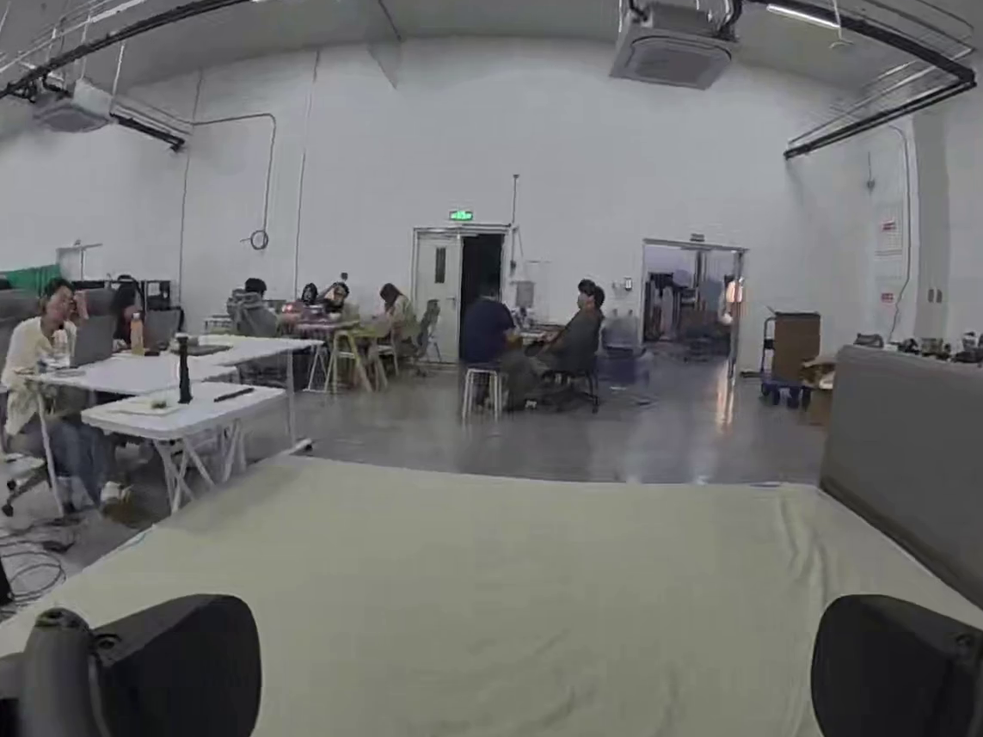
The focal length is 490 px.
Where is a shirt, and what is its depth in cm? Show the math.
Position in the image: (487, 322)
Edge pixels: (486, 297), (486, 361)
Size in the image = 361 - 297 = 64 px
True size ≈ 55.4 cm
Distance from the camera = focal length × true size / size in the image = 490 × 55.4 / 64 = 424.2 cm
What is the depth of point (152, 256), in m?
7.187
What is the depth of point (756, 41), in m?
5.848
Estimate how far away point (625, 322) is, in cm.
706.6
